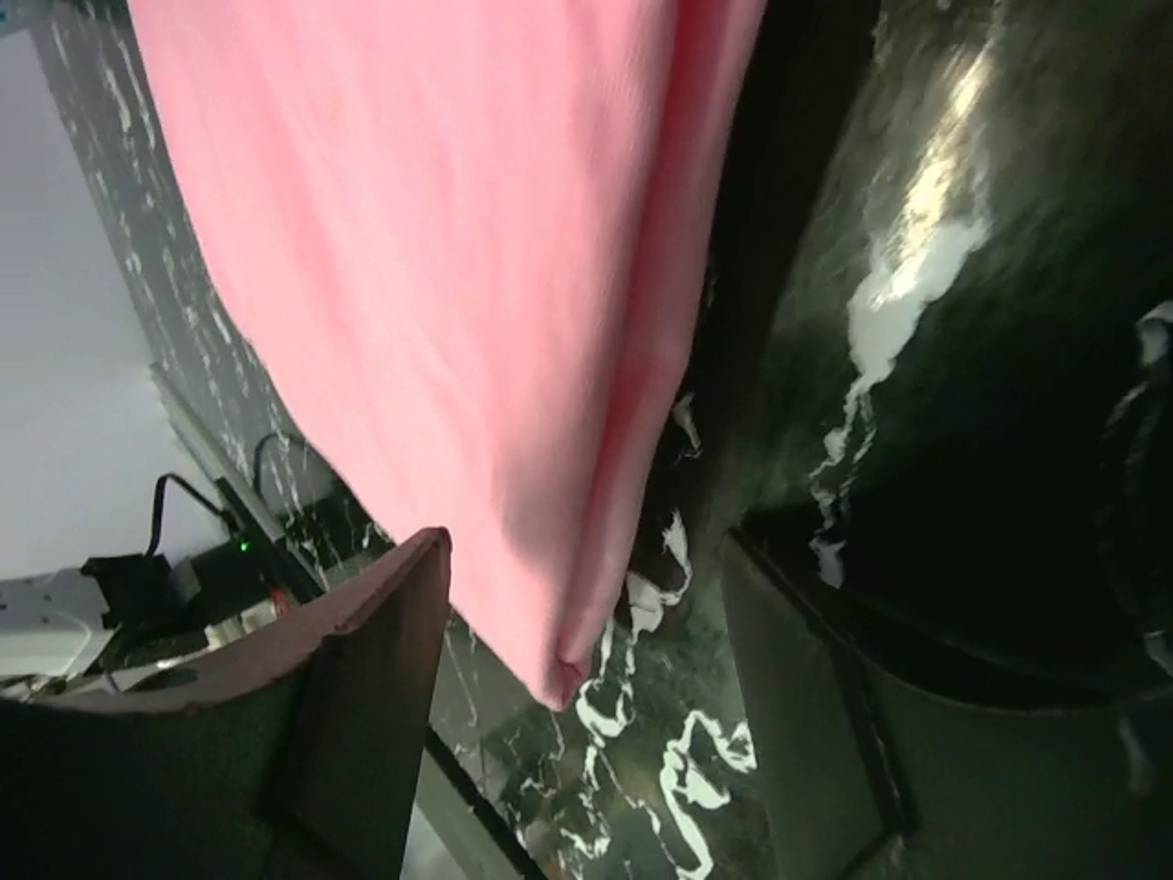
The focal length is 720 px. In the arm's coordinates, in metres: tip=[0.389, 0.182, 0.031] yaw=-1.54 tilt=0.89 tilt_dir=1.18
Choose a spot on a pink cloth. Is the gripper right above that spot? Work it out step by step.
Pink cloth: at (449, 197)
Going straight down, the gripper lands at: (585, 541)
Gap right in the image ≈ -0.028 m
Gap up in the image ≈ 0.066 m
Image right, in the arm's axes = (cos(yaw), sin(yaw)) = (cos(-1.54), sin(-1.54)) = (0.031, -1.000)
Image up, in the arm's axes = (-sin(yaw), cos(yaw)) = (1.000, 0.031)
Move = gap right * image right + gap up * image up = -0.028 * (0.031, -1.000) + 0.066 * (1.000, 0.031) = (0.065, 0.030) m
Target = tip + move = (0.389, 0.182) + (0.065, 0.030) = (0.454, 0.212) m
Length of the move = sqrt(0.065^2 + 0.030^2) = 0.072 m
Lined up (within 0.02 m)? 0.072 >= 0.02, so no
